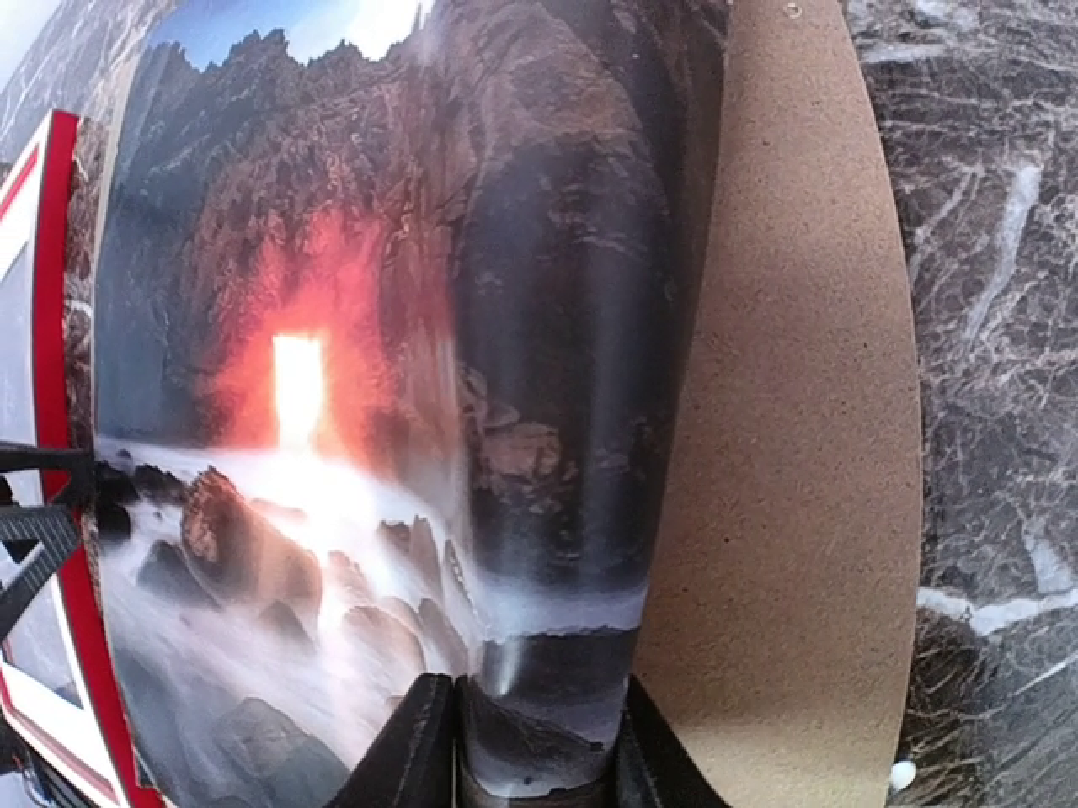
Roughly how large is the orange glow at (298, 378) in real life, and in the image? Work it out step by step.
Real span ≈ 3.1 cm
Edges: (297, 338), (302, 449)
Apparent span = √((302 − 297)² + (449 − 338)²) = 111 px
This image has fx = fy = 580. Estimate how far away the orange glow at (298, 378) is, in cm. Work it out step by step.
Depth = focal length × real span / apparent span = 580 × 3.1 / 111 = 16.2 cm
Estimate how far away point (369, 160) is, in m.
0.143
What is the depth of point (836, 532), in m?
0.099
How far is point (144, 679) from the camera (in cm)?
20.6
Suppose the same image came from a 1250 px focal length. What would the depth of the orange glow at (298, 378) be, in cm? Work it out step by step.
Depth = focal length × real span / apparent span = 1250 × 3.1 / 111 = 34.9 cm
